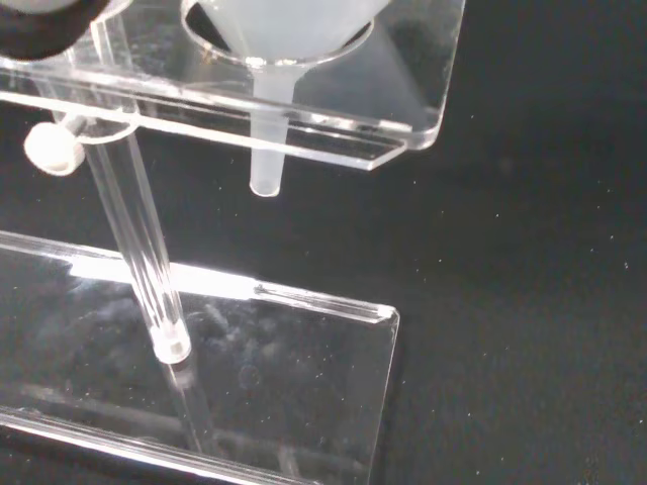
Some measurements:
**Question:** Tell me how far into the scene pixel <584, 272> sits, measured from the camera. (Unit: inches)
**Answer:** 13.0in.

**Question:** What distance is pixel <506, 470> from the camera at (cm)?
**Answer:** 25.7cm.

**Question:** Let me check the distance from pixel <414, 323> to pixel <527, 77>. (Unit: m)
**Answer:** 0.240m.

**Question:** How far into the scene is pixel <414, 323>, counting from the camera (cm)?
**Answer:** 30.5cm.

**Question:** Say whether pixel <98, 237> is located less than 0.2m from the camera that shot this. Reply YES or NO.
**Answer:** NO.

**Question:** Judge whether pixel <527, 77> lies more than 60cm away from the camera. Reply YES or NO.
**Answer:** NO.

